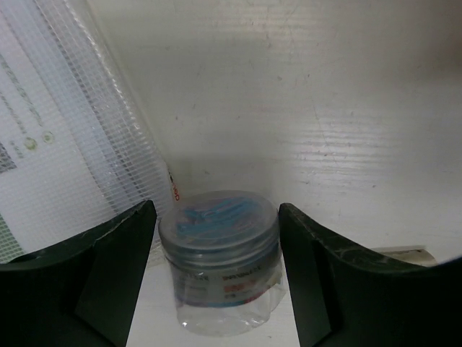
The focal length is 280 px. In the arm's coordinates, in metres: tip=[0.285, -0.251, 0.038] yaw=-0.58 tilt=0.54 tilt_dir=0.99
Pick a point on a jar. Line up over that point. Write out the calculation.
Jar: at (220, 235)
Going straight down, the gripper lands at: (215, 208)
Error right in the picture ≈ 0.003 m
Error up in the picture ≈ 0.001 m
Picture right, in the arm's axes = (cos(yaw), sin(yaw)) = (cos(-0.58), sin(-0.58)) = (0.836, -0.548)
Picture up, in the arm's axes = (-sin(yaw), cos(yaw)) = (0.548, 0.836)
Move = error right × picture right + error up × picture up = 0.003 × (0.836, -0.548) + 0.001 × (0.548, 0.836) = (0.003, -0.001) m
New position = tip + move = (0.285, -0.251) + (0.003, -0.001) = (0.288, -0.252) m
Length of the move = √(0.003² + (-0.001)²) = 0.003 m
Already lined up (within 0.02 m)? 0.003 < 0.02, so yes
